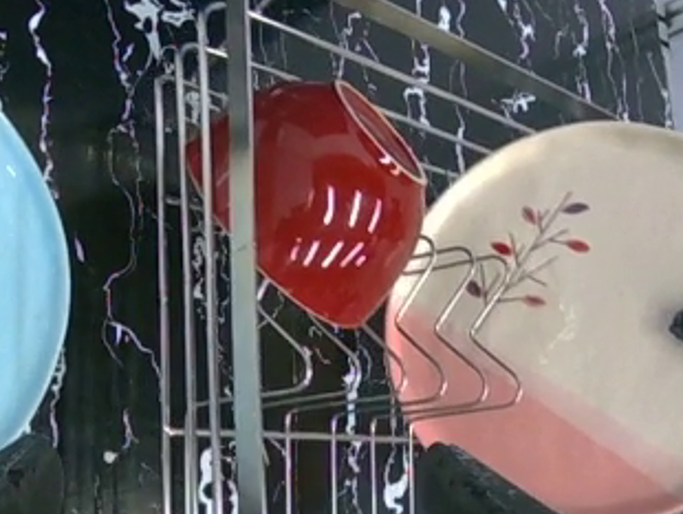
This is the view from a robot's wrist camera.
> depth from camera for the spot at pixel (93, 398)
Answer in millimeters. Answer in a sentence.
It's roughly 374 mm from the lens.
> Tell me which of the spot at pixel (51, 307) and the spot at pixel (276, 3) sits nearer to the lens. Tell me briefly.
the spot at pixel (51, 307)
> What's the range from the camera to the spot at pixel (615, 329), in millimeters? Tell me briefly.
Approximately 439 mm.
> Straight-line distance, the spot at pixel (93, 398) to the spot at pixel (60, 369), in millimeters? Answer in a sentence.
The distance is about 20 mm.
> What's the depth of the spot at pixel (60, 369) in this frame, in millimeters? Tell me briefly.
Roughly 366 mm.
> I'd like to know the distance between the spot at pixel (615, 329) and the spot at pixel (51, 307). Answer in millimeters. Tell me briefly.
Best guess: 272 mm.
